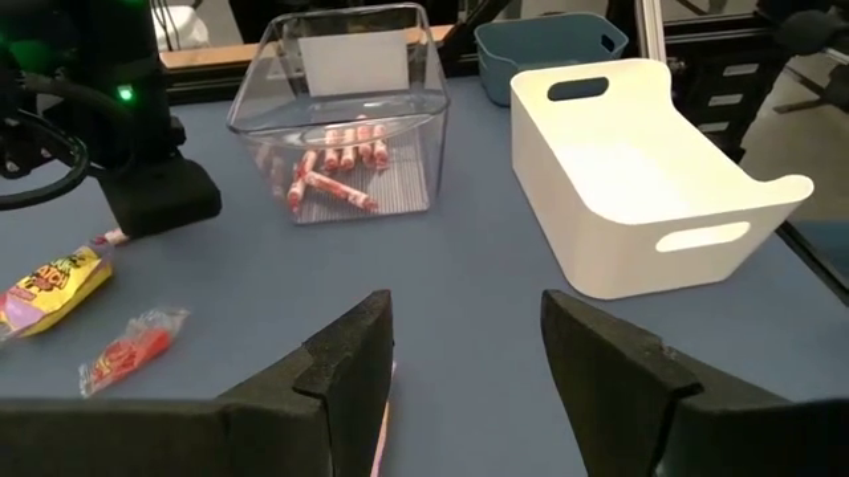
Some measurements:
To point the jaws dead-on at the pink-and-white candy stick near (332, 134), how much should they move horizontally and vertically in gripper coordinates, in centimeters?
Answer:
7.7 centimetres to the left / 2.5 centimetres up
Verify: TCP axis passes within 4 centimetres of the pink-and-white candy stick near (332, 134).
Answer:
no
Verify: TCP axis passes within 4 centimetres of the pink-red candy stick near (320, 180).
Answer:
no
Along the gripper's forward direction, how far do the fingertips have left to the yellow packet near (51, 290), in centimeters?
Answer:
~17.8 centimetres
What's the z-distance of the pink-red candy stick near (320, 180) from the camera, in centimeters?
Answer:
~33.1 centimetres
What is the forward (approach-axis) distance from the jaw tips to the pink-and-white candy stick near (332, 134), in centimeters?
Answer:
~20.6 centimetres
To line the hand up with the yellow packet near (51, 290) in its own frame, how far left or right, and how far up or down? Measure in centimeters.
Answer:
28.2 centimetres to the left / 8.2 centimetres down
